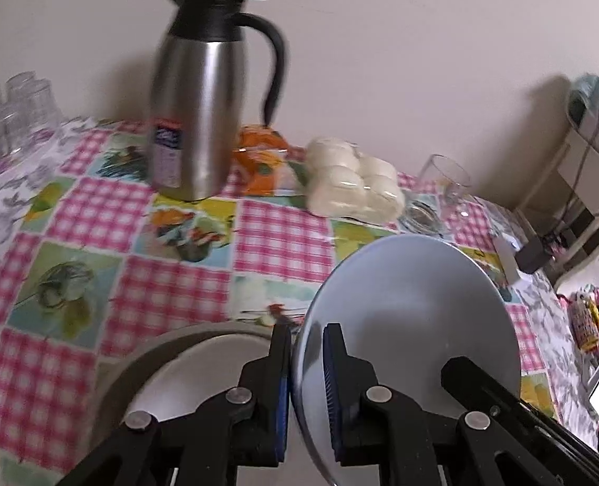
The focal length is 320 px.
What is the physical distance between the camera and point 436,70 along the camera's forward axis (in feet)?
1.616

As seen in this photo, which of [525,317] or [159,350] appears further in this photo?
[525,317]

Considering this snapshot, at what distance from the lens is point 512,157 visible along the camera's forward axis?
626 mm

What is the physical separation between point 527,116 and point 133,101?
813mm

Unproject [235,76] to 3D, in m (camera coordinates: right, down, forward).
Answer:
(-0.074, -0.193, 0.333)

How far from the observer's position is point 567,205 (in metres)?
0.754

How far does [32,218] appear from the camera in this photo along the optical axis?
31.2cm

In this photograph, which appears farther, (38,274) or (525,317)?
(525,317)

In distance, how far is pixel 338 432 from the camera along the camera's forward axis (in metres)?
0.071

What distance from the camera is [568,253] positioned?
1.805ft

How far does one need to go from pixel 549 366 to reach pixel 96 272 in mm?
666

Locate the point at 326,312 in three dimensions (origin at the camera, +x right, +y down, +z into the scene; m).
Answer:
(0.011, 0.028, 0.127)

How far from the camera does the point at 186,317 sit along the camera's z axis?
12.00 inches

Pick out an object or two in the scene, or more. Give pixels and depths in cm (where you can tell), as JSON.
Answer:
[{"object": "steel jug", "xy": [198, 116], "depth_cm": 33.4}, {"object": "checked tablecloth", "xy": [177, 283], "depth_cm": 32.8}, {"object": "orange packet", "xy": [259, 158], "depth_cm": 44.3}, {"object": "pale blue bowl", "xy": [409, 310], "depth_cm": 15.4}, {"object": "drinking glass", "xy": [446, 183]}, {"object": "grey dish", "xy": [157, 352], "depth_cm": 21.8}]

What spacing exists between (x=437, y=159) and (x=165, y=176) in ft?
1.322

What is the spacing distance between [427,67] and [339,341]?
565 millimetres

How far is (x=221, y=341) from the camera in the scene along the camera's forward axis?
166 mm

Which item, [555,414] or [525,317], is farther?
[525,317]
